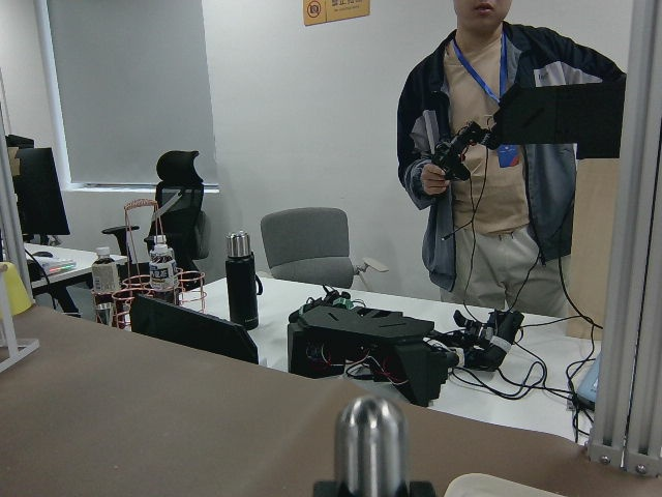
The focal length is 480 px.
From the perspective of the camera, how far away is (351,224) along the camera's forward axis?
2.71 meters

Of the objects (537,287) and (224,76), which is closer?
(537,287)

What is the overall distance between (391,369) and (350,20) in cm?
210.0

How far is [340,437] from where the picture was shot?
0.489 ft

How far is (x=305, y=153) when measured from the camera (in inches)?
108.25

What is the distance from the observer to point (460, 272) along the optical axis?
1497 mm

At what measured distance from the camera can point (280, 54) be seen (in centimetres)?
268.2

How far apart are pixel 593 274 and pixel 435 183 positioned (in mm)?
473

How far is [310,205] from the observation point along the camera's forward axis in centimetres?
281.7

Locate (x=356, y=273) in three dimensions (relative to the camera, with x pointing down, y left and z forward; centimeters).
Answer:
(13.1, -11.7, 232.5)

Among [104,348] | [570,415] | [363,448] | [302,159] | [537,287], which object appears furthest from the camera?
[302,159]

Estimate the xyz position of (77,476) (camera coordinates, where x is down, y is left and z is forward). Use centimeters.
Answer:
(25.5, 28.3, 52.8)

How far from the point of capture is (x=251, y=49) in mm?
2763

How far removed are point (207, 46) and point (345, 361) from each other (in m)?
2.58

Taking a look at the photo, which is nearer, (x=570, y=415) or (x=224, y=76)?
(x=570, y=415)

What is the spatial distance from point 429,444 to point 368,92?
85.92 inches

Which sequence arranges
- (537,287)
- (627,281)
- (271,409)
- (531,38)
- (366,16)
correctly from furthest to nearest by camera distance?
(366,16) → (537,287) → (531,38) → (271,409) → (627,281)

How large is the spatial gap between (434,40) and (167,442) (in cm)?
218.1

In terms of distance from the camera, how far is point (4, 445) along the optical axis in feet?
1.93

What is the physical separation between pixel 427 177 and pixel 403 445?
1.25 m

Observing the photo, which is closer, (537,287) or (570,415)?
(570,415)

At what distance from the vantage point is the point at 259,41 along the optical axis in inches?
107.45

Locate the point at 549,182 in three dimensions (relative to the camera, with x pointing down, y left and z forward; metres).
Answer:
(-0.176, -0.598, 1.314)
